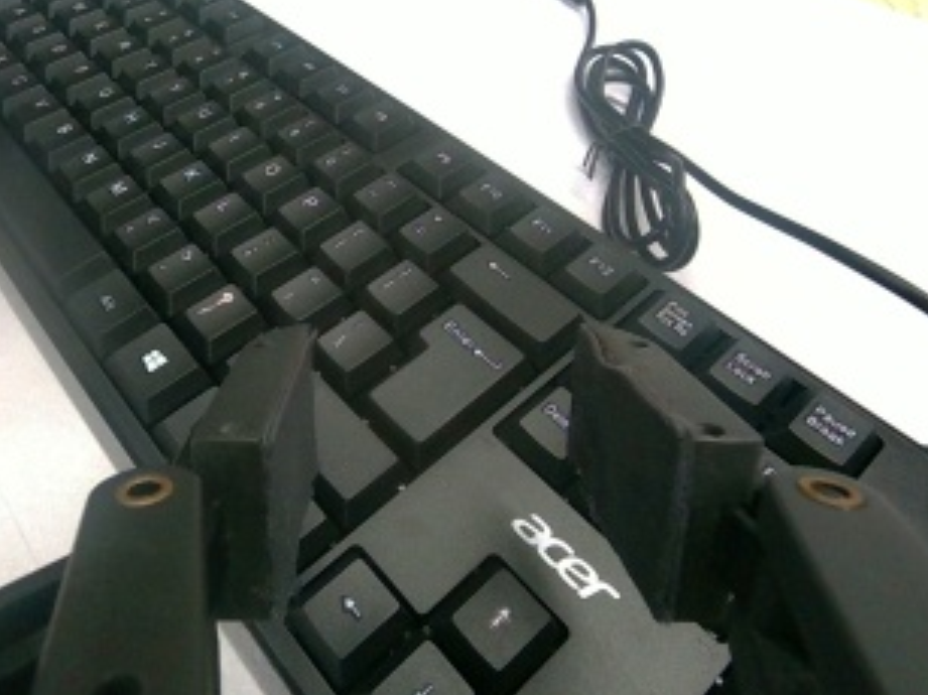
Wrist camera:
Prompt: The Shift key at [433, 400]: how wide (centimeters)? Tell me briefly.
Response: The Shift key at [433, 400] measures 1.9 cm across.

Prompt: The keyboard at [210, 194] and the Shift key at [433, 400]: distance (centimeters)? Use a full sentence.
Response: The keyboard at [210, 194] and the Shift key at [433, 400] sit about 9.2 cm from each other.

Prompt: I need to know which is nearer the camera, the Shift key at [433, 400] or the keyboard. Use a full sentence.
Response: Comparing how far the Shift key at [433, 400] and the keyboard are from the camera, the nearer is the Shift key.

